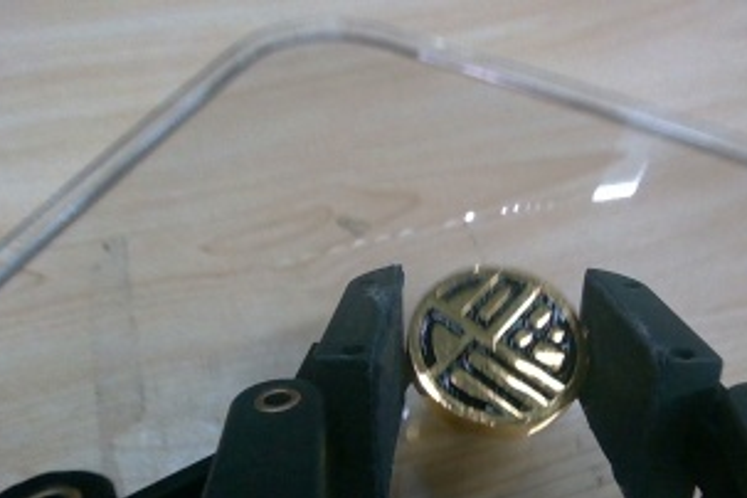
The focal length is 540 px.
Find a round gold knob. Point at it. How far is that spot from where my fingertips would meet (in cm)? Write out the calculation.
Where the fingertips would meet: at (492, 326), depth ≈ 11.2 cm
Round gold knob: at (494, 353), depth ≈ 9.0 cm
Forward = object depth − fingertip depth = 9.0 − 11.2 = -2.2 cm
Right of the fingertips ≈ -0.2 cm
Down from the fingertips ≈ 0.3 cm
Total distance = √(forward² + right² + down²) = √((-2.2)² + (-0.2)² + 0.3²) = 2.2 cm
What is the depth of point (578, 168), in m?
0.172
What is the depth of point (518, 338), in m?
0.091
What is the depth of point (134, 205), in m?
0.149
